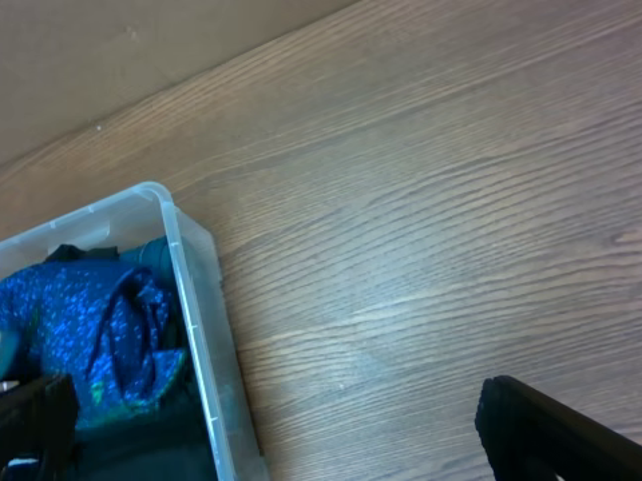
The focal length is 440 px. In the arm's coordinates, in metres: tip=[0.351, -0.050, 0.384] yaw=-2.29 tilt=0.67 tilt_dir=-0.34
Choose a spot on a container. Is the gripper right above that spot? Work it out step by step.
Container: at (137, 215)
Where the gripper would land: (380, 339)
Offset right in the image: about -0.246 m
Offset up in the image: about 0.128 m
Image right, in the arm's axes = (cos(yaw), sin(yaw)) = (cos(-2.29), sin(-2.29)) = (-0.659, -0.752)
Image up, in the arm's axes = (-sin(yaw), cos(yaw)) = (0.752, -0.659)
Move = offset right * image right + offset up * image up = -0.246 * (-0.659, -0.752) + 0.128 * (0.752, -0.659) = (0.258, 0.101) m
Goal = tip + move = (0.351, -0.050) + (0.258, 0.101) = (0.609, 0.051) m
Length of the move = sqrt(0.258^2 + 0.101^2) = 0.277 m
Lined up (within 0.02 m)? 0.277 >= 0.02, so no
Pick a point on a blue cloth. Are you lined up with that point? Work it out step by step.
Blue cloth: at (86, 307)
Where the gripper would land: (380, 339)
Offset right in the image: about -0.258 m
Offset up in the image: about 0.027 m
Image right, in the arm's axes = (cos(yaw), sin(yaw)) = (cos(-2.29), sin(-2.29)) = (-0.659, -0.752)
Image up, in the arm's axes = (-sin(yaw), cos(yaw)) = (0.752, -0.659)
Move = offset right * image right + offset up * image up = -0.258 * (-0.659, -0.752) + 0.027 * (0.752, -0.659) = (0.190, 0.176) m
Goal = tip + move = (0.351, -0.050) + (0.190, 0.176) = (0.541, 0.126) m
Length of the move = sqrt(0.190^2 + 0.176^2) = 0.259 m
Lined up (within 0.02 m)? 0.259 >= 0.02, so no
